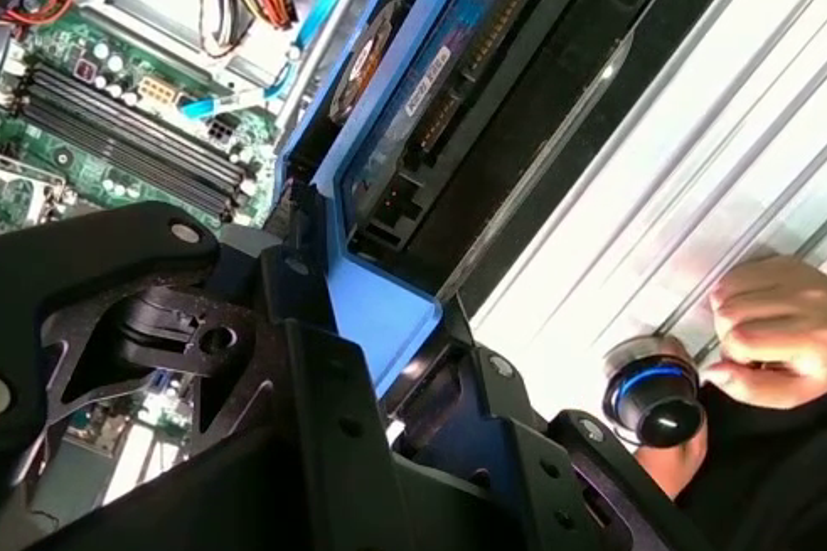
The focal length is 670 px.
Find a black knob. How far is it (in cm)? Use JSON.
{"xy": [652, 395], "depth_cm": 44.7}
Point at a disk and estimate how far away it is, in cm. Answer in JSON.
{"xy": [455, 76], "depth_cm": 12.6}
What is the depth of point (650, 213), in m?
0.434
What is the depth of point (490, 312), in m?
0.470
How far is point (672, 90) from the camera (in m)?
0.397
